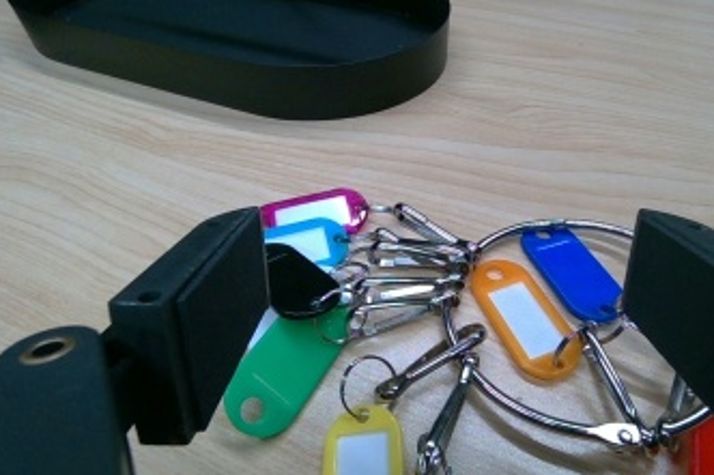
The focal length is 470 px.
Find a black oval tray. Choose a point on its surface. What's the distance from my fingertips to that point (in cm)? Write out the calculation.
Where the fingertips would meet: at (444, 244), depth ≈ 11.2 cm
Black oval tray: at (280, 39), depth ≈ 30.8 cm
Ahead = object depth - fingertip depth = 30.8 - 11.2 = 19.6 cm
Right of the fingertips ≈ -9.3 cm
Down from the fingertips ≈ -12.3 cm
Distance = √(ahead² + right² + down²) = √(19.6² + (-9.3)² + (-12.3)²) = 24.9 cm
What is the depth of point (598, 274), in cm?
16.3
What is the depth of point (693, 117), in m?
0.248
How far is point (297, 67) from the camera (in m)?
0.220
